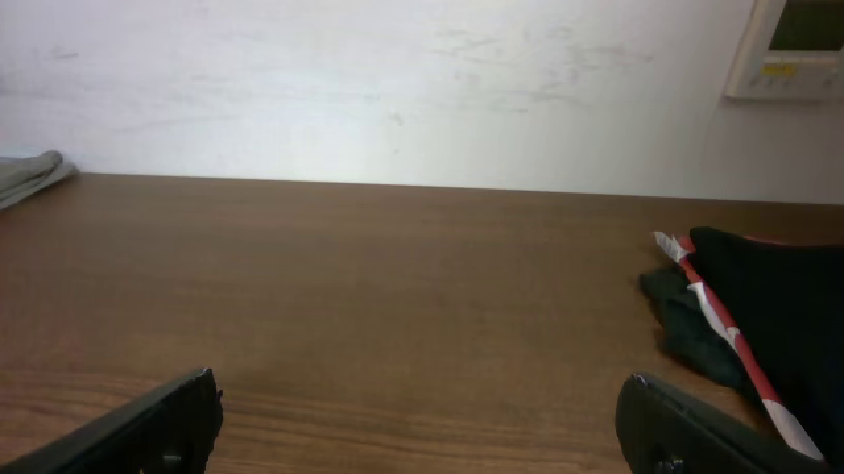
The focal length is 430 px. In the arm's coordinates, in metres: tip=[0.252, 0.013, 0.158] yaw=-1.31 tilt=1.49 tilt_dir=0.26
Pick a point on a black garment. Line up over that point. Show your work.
Black garment: pixel (774, 282)
Spot straight below the gripper: below the image
Error right in the image ≈ 0.307 m
Error up in the image ≈ 0.235 m
Image right, in the arm's axes = (cos(yaw), sin(yaw)) = (cos(-1.31), sin(-1.31)) = (0.258, -0.966)
Image up, in the arm's axes = (-sin(yaw), cos(yaw)) = (0.966, 0.258)
Move = error right * image right + error up * image up = 0.307 * (0.258, -0.966) + 0.235 * (0.966, 0.258) = (0.306, -0.236) m
Target = tip + move = (0.252, 0.013) + (0.306, -0.236) = (0.558, -0.223) m
Distance to move = sqrt(0.306^2 + (-0.236)^2) = 0.386 m
Lined up to begin with (within 0.02 m)? 0.386 >= 0.02, so no
